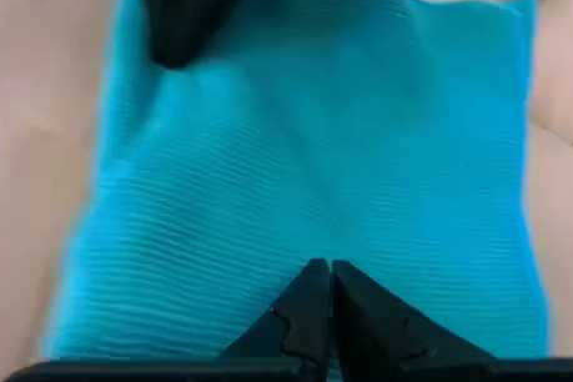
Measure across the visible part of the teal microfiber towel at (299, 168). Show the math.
Real span ≈ 15.2 cm
Edge pixels: (95, 168), (522, 168)
Apparent span = 522 − 95 = 427 px
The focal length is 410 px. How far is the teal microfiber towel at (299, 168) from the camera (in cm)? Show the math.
Distance from the camera = focal length × real span ÷ apparent span = 410 × 15.2 ÷ 427 = 14.6 cm
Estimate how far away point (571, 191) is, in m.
0.171
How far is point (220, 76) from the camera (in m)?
0.132
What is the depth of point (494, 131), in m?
0.157
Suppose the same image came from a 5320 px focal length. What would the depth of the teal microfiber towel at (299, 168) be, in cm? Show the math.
Distance from the camera = focal length × real span ÷ apparent span = 5320 × 15.2 ÷ 427 = 189.4 cm
